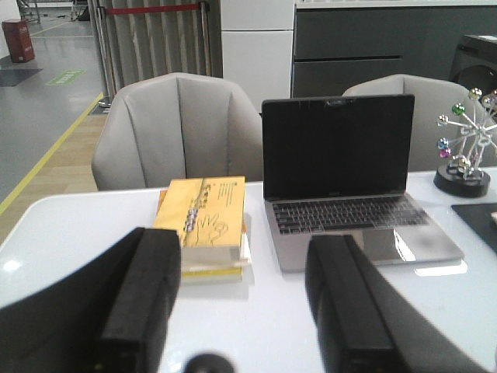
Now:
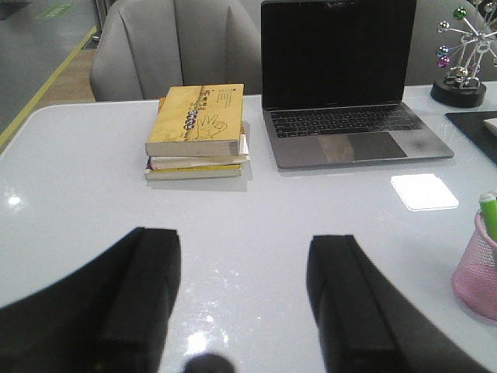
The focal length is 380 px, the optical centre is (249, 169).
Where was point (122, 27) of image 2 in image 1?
[126, 114]
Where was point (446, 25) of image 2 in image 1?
[445, 119]
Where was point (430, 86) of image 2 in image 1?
[433, 173]
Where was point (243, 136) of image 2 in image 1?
[244, 235]
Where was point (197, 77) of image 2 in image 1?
[199, 161]
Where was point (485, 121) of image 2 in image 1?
[492, 215]
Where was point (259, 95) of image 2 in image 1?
[261, 183]
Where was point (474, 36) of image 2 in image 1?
[473, 128]
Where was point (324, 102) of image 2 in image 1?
[327, 192]
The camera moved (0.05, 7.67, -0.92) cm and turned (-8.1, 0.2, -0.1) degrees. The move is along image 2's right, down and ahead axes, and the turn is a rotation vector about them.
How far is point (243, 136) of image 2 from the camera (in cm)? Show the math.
In image 1: (244, 235)
Lens distortion: small
Corrected for the turn = (244, 235) rotated by (8.1, -0.2, 0.1) degrees = (243, 181)
Shift in y = 181 − 136 = 45 px
Pixels from centre = 181 − 169 = 12 px
Depth = (focal length × move down − pixels from centre × move ahead) / shift = (380 × 7.67 − 12 × (-0.92)) / 45 = (2914.6 − (-11.04)) / 45 = 2925.64 / 45 = 65.0 cm
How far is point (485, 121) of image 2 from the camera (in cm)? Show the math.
In image 1: (492, 215)
Lens distortion: small
Corrected for the turn = (492, 215) rotated by (8.1, -0.2, 0.1) degrees = (488, 161)
Shift in y = 161 − 121 = 40 px
Pixels from centre = 161 − 169 = -8 px
Depth = (focal length × move down − pixels from centre × move ahead) / shift = (380 × 7.67 − (-8) × (-0.92)) / 40 = (2914.6 − 7.36) / 40 = 2907.24 / 40 = 72.7 cm
